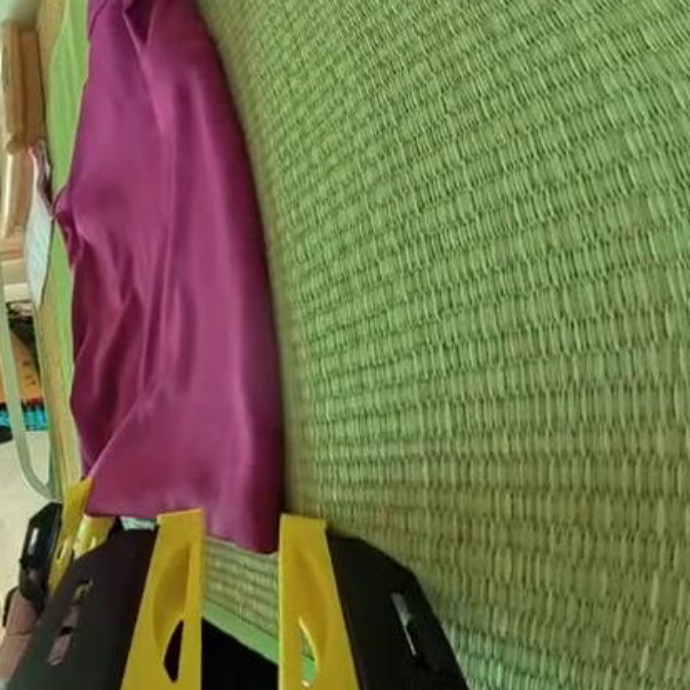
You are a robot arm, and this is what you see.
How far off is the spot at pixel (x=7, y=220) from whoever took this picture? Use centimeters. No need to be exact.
73 centimeters
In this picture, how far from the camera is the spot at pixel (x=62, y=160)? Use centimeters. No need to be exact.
52 centimeters
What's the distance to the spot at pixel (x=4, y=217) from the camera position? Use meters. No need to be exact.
0.73 meters
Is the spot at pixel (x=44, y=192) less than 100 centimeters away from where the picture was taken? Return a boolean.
True
